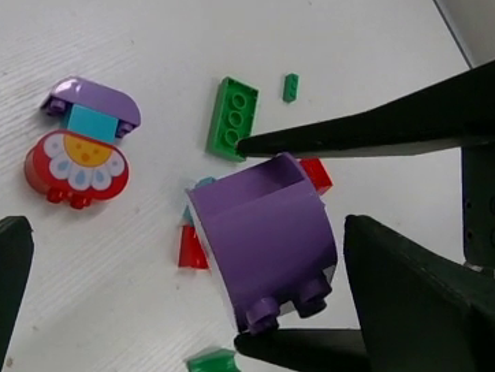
Vertical direction in the photo, the purple brick located at (260, 216) to the green brick located at (235, 99): up.
toward the green brick located at (235, 99), the camera-relative depth direction for the purple brick located at (260, 216): farther
